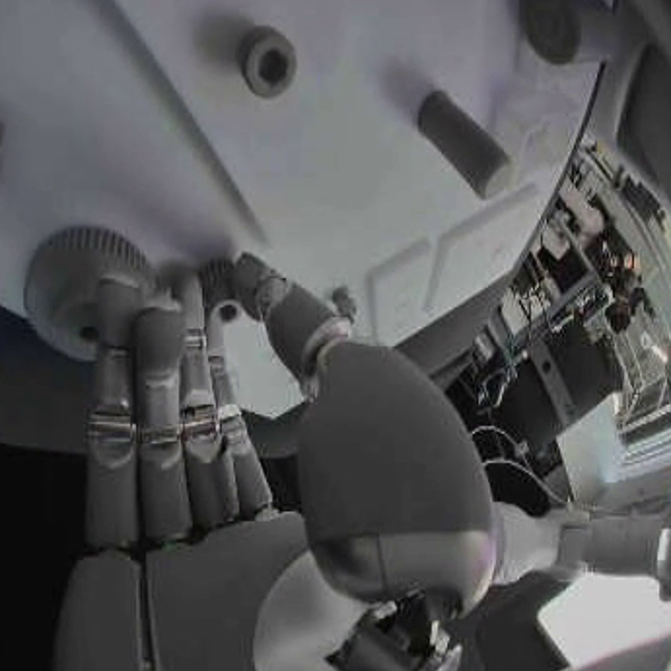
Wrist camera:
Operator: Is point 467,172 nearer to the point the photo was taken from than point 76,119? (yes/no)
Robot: No.
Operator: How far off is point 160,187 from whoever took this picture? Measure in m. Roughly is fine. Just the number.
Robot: 0.08
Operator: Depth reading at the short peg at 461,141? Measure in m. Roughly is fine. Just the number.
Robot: 0.08
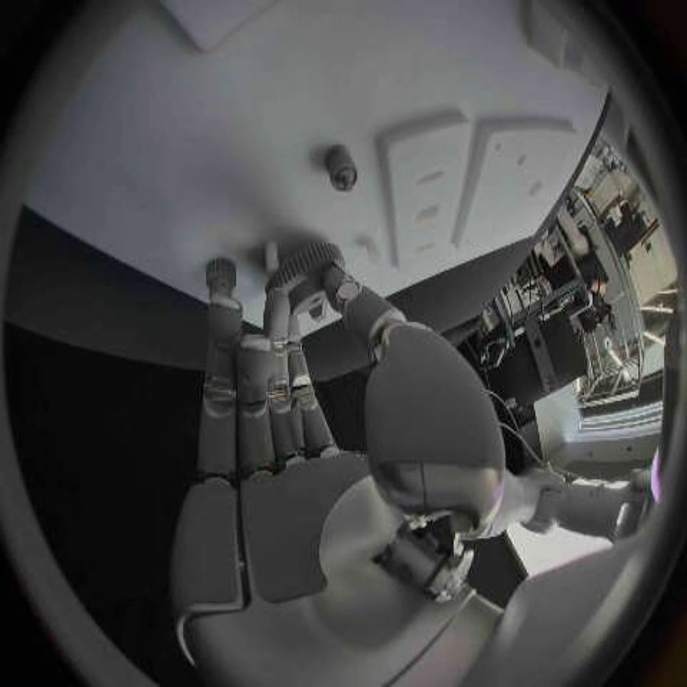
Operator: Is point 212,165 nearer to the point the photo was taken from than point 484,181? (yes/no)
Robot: Yes.
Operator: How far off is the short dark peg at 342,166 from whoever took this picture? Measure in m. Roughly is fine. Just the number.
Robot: 0.07
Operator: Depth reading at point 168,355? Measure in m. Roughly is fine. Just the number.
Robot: 0.20
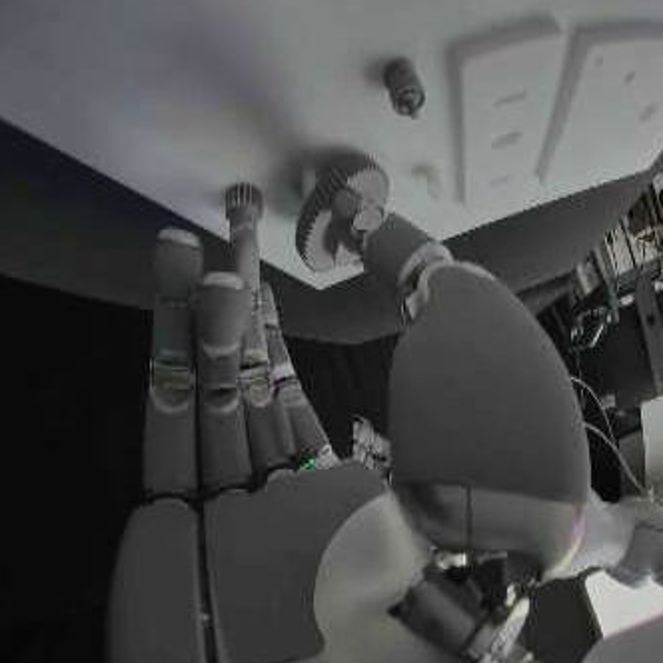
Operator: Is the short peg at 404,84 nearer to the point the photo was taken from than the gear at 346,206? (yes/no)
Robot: Yes.
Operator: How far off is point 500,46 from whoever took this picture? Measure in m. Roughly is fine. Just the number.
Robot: 0.07
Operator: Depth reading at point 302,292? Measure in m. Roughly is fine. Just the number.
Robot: 0.31
